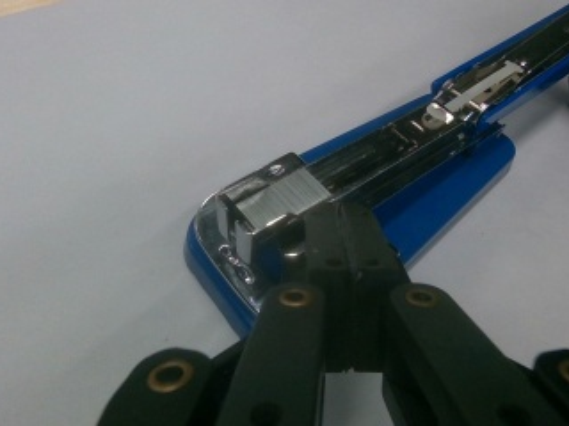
**Is point (116, 64) further away from the camera than point (36, 347)? Return a boolean.**
True

**From this vantage point, how far off is point (312, 146) in metres? Tell me briefly.**
About 0.163 meters from the camera.

**Report the depth value at point (361, 244). Use metres. Tell me briefly.**
Point (361, 244) sits about 0.080 meters away.

**Need depth of point (411, 398) from the camera. Use metres. Tell me briefly.**
Roughly 0.064 meters.

